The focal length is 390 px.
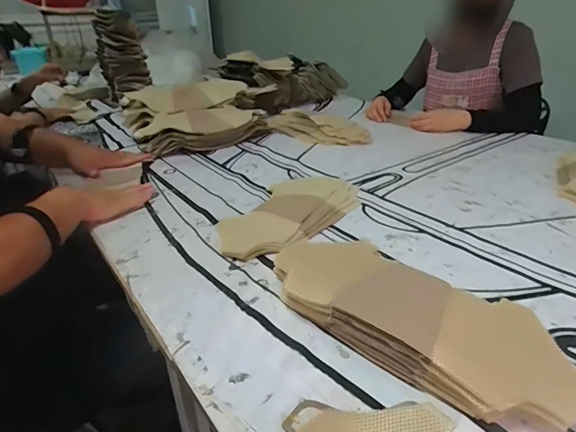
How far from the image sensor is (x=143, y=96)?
116.2 cm

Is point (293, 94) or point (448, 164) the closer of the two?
point (448, 164)

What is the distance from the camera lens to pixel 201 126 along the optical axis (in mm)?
1171

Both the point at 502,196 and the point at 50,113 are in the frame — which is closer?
the point at 502,196

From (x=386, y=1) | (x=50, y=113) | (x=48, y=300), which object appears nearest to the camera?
(x=48, y=300)

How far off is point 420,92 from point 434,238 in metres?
1.010

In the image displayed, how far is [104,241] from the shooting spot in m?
0.651

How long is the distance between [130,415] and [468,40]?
155.8 cm

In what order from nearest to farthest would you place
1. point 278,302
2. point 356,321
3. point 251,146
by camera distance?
point 356,321 < point 278,302 < point 251,146

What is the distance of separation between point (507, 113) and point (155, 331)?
1.136 meters

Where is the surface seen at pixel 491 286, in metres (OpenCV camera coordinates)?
(0.282, 0.098, 0.539)

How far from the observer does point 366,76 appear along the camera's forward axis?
235.1cm

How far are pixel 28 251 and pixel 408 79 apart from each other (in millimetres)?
1370

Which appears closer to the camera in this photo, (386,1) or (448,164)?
(448,164)

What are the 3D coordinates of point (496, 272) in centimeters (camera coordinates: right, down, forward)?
(30.0, 8.2, 56.1)

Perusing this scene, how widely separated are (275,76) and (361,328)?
1.163m

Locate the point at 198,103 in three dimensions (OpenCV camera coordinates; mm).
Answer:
(-260, -327, 1131)

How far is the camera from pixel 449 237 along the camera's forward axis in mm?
645

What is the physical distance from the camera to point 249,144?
1.105m

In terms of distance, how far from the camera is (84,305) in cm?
75.3

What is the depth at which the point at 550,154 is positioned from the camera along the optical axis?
0.981 meters

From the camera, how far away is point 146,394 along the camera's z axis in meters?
0.881

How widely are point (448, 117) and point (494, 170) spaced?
344mm
